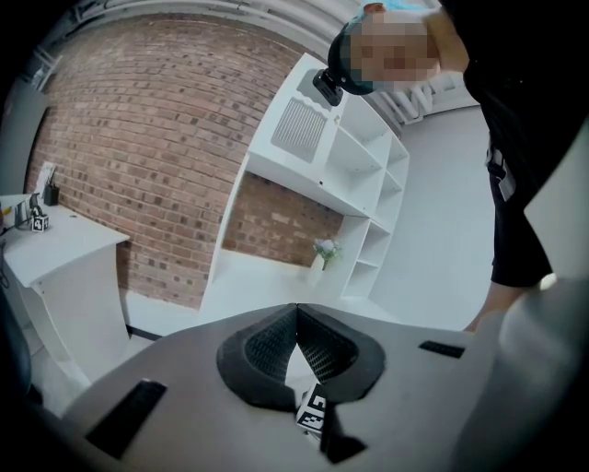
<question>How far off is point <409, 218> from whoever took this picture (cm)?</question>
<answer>~105.0 cm.</answer>
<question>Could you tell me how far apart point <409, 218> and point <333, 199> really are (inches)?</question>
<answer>~36.2 in.</answer>
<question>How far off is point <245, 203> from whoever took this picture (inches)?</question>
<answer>~28.7 in.</answer>
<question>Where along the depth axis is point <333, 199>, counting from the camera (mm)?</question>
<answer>~669 mm.</answer>
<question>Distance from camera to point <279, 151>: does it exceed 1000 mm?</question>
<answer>Nope.</answer>
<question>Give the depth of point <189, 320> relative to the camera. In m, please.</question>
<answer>~0.620 m.</answer>
